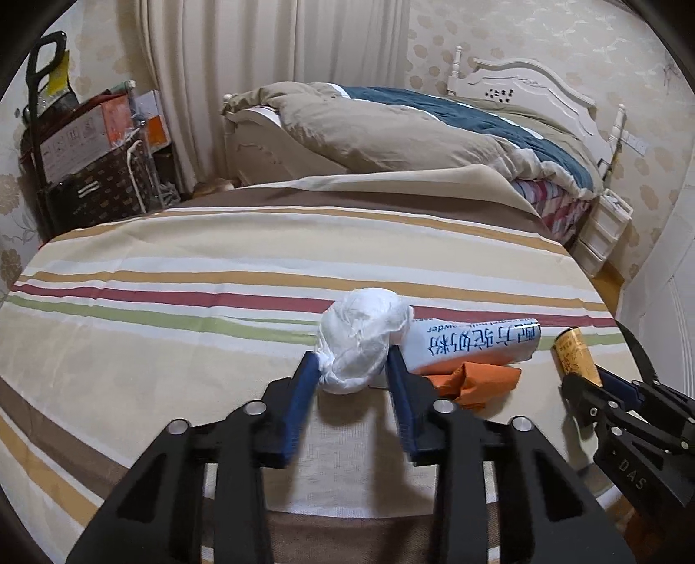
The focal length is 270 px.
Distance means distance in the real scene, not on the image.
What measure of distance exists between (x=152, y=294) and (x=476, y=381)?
21.2 centimetres

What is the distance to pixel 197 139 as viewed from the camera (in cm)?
128.4

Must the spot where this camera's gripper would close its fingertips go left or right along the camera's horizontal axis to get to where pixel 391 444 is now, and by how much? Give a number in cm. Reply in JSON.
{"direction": "right", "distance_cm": 2.0}

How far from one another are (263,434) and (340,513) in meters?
0.06

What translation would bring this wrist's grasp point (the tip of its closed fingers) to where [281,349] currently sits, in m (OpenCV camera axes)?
(-0.037, -0.003, 0.012)

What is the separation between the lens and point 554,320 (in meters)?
0.17

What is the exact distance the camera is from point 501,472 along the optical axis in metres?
0.06

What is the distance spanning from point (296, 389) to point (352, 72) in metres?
2.25

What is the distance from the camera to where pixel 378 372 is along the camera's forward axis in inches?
4.39

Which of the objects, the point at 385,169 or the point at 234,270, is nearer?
the point at 234,270

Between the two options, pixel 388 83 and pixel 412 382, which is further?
pixel 388 83

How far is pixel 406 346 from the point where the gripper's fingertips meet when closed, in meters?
0.03

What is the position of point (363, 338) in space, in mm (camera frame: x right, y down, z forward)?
(6, 20, 110)

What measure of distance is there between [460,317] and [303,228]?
14.2 cm

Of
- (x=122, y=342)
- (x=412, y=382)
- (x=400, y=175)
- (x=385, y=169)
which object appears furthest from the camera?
(x=385, y=169)

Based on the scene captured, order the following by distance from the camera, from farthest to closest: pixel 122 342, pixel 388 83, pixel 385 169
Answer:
pixel 388 83, pixel 385 169, pixel 122 342

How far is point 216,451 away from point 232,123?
1.53 metres

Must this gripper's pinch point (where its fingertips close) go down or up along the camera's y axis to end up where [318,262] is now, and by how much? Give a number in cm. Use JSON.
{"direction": "up", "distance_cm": 5.5}

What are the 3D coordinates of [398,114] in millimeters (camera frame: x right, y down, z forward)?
(94, -334, 416)

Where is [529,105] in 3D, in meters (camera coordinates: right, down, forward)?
(1.391, -1.436, 1.311)

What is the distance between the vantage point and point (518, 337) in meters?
0.11

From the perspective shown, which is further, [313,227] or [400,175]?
[400,175]

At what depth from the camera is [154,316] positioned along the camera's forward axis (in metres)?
0.15

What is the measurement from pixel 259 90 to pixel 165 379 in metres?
1.03

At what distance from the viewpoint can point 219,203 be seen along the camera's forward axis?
9.54 inches

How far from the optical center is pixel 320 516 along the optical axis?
84mm

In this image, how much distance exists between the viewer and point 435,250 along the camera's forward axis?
0.21 metres
